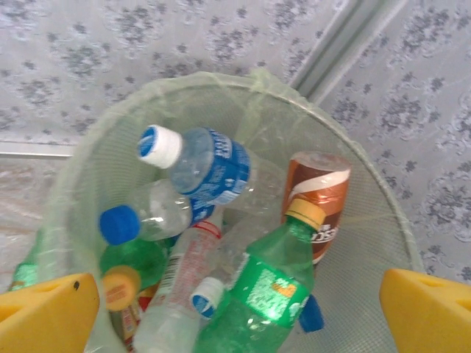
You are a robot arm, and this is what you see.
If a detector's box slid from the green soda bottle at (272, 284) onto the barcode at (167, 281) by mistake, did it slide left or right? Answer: left
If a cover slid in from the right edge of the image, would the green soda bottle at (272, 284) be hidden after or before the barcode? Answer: before
